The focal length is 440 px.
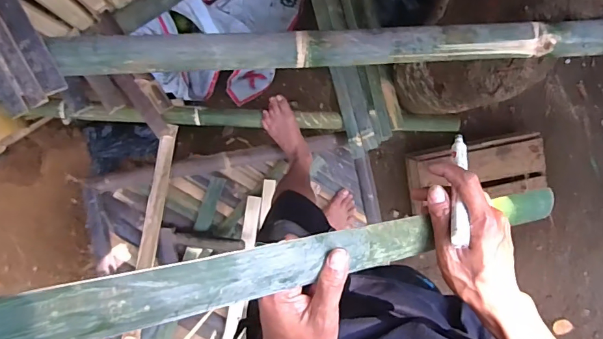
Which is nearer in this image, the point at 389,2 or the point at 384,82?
the point at 384,82

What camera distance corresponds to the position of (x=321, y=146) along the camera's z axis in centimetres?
135.0

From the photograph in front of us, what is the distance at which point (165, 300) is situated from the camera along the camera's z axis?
28.2cm

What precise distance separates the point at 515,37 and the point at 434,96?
40.5 centimetres

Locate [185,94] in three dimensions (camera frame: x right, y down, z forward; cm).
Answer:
(-45.6, -30.1, 179.1)

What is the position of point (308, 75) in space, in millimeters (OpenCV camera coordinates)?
(33, -410, 1915)

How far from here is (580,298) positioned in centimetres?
200.4

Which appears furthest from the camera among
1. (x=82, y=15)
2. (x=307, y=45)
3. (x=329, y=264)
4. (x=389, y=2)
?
(x=389, y=2)

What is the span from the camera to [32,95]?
62.3 cm

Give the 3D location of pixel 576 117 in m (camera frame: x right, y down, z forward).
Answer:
(1.315, -0.248, 1.975)

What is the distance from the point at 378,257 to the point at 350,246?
37 millimetres

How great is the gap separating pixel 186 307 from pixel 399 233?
19.2cm

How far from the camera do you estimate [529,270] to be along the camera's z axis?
2019mm

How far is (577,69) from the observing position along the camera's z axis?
75.94 inches

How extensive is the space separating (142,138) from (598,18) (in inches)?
64.65

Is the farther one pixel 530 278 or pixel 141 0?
pixel 530 278

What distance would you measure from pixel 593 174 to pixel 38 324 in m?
2.343

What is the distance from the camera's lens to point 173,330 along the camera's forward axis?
1.316 metres

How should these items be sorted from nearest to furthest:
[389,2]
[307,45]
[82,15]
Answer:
[307,45], [82,15], [389,2]

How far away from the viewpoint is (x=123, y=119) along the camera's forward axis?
124.1 centimetres

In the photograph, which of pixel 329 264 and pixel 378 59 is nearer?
pixel 329 264

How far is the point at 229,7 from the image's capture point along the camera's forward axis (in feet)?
5.634

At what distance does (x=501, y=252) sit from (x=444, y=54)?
36.0 centimetres
